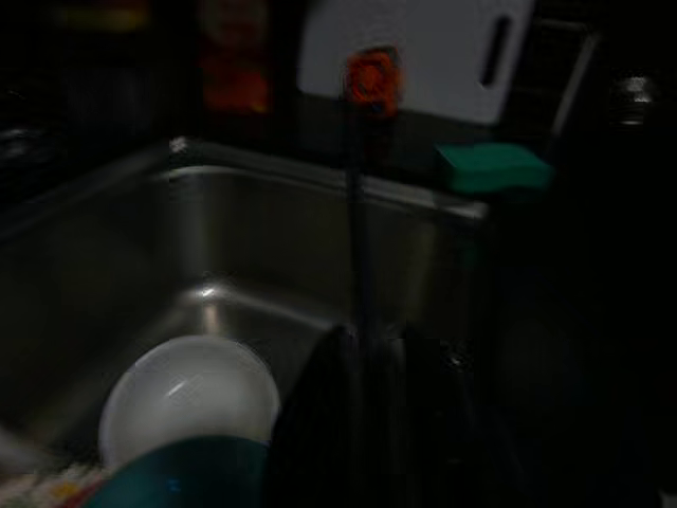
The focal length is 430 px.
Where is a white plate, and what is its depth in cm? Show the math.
Position in the image: (191, 386)
Opposite edges: (104, 410), (273, 381)
Size in pixels = √((273 − 104)² + (410 − 381)²) = 171 px
Real size ≈ 15.5 cm
Depth = focal length × real size / size in pixels = 430 × 15.5 / 171 = 39.0 cm
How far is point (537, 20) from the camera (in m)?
0.570
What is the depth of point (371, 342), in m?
0.106
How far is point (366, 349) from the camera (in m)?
0.101
